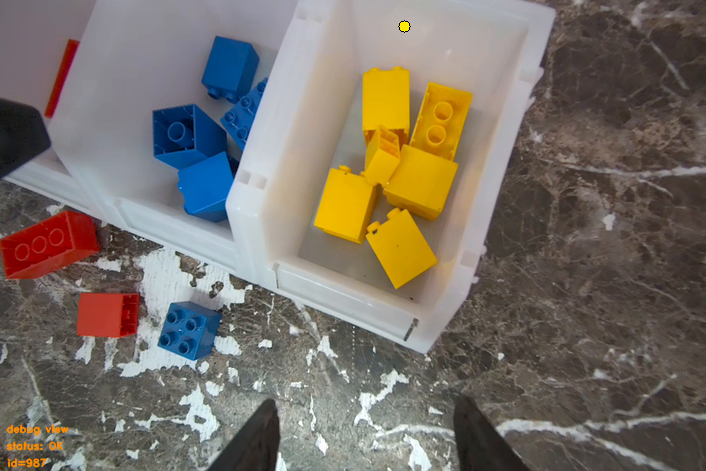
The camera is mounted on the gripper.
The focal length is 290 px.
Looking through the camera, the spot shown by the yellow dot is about 16.7 cm away.
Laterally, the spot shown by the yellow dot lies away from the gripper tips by 2.6 cm right.
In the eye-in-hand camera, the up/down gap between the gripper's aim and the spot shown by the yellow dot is 12.4 cm up.
